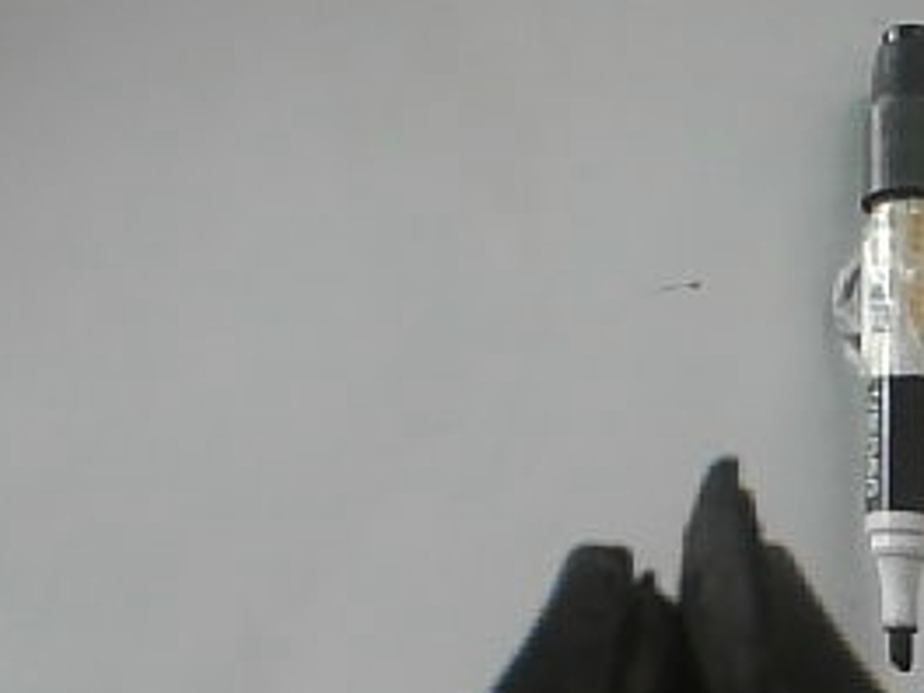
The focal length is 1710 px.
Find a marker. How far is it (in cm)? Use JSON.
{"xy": [911, 264], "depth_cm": 35.8}
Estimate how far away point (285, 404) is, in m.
0.38
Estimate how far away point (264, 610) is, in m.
0.37
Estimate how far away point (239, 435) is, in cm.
38.2
